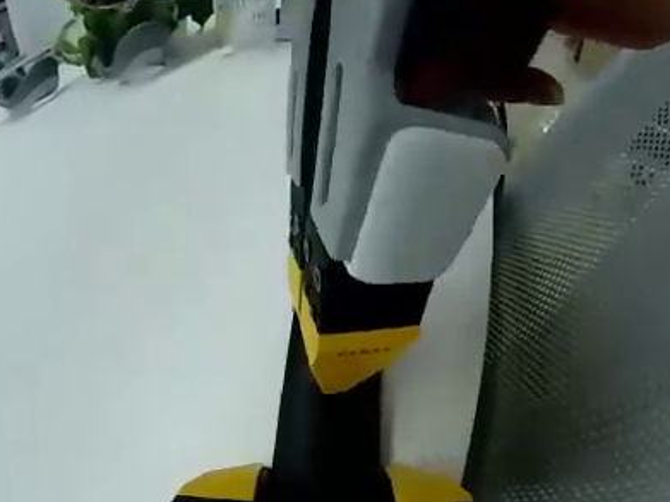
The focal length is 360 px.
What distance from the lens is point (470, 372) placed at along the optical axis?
13.9cm

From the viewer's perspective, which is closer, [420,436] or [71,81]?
[420,436]

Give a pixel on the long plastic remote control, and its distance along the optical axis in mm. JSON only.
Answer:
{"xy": [321, 446], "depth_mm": 100}

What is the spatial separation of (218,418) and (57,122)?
0.497m

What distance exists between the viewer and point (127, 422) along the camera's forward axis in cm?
12.7

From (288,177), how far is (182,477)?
0.619ft

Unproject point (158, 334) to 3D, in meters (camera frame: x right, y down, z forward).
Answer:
(-0.086, 0.040, 0.158)

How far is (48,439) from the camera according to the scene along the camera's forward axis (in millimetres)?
116

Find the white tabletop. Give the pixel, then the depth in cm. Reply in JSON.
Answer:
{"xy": [52, 307], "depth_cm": 16.7}

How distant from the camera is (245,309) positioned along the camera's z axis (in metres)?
0.168

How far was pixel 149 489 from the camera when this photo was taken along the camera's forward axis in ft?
0.356

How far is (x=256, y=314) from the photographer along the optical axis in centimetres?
16.6

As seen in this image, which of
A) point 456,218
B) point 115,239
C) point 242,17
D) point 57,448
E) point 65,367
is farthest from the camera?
point 242,17

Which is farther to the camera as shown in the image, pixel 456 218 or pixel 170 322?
pixel 170 322

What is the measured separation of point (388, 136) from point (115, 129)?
1.259 ft

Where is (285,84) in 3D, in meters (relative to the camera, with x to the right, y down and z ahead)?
(-0.053, -0.183, 0.365)

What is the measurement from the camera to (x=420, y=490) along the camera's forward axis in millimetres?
80

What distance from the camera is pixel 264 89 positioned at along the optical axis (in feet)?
1.165

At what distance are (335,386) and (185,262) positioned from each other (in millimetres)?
122
